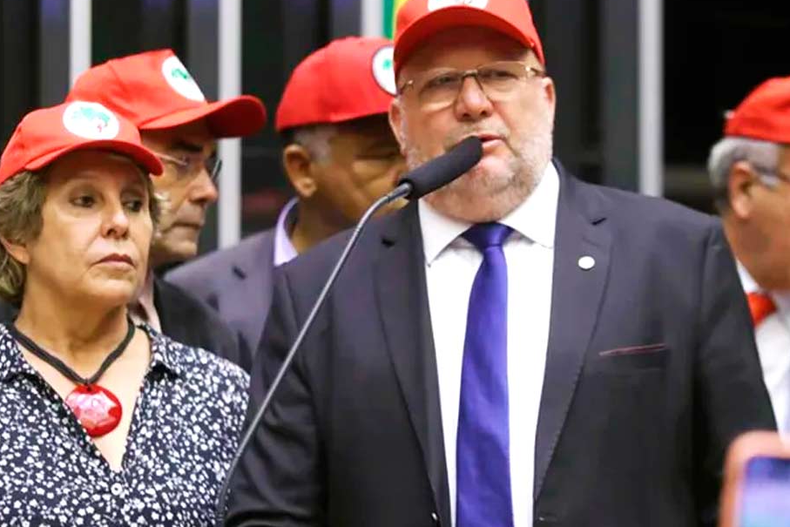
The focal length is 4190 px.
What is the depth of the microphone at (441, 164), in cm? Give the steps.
Edge pixels: (400, 185), (480, 139)
Real span across the line of sight ≈ 15.7 cm
Span in pixels = √((480 - 400)² + (185 - 139)²) = 92 px
Distance = focal length × real span / span in pixels = 4190 × 15.7 / 92 = 715.0 cm
